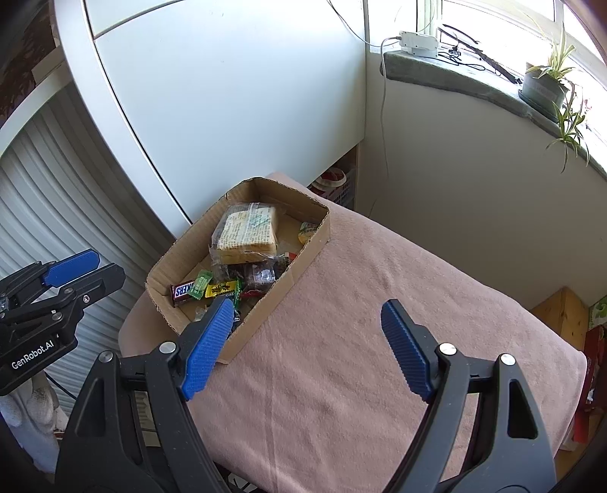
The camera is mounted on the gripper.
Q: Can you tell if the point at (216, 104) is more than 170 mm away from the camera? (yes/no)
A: Yes
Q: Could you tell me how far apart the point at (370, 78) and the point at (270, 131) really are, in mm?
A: Around 383 mm
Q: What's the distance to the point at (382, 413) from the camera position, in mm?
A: Around 212 mm
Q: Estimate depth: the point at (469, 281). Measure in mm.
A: Around 289 mm
